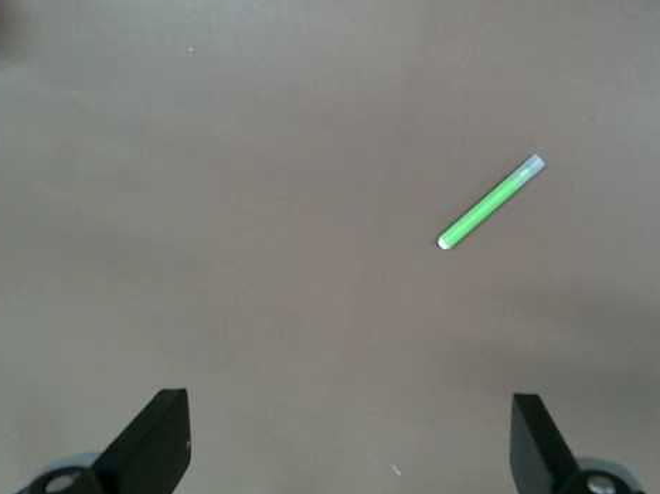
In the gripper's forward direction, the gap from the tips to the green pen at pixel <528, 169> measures 392 mm.
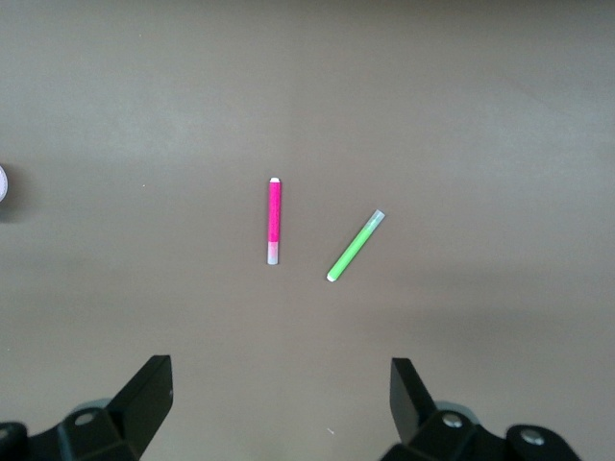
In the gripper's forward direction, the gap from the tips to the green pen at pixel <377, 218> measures 414 mm.
